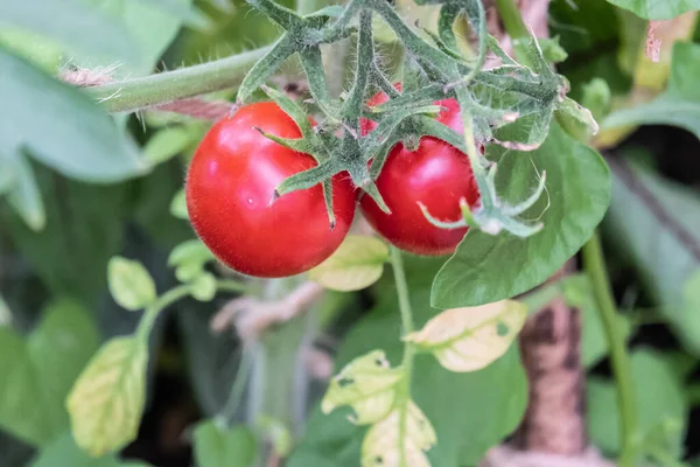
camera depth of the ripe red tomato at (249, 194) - 8.9 inches
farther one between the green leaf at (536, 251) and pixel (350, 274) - Pixel (350, 274)
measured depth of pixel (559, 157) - 9.9 inches
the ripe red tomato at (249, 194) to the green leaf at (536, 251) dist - 2.5 inches
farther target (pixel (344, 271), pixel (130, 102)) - Pixel (344, 271)
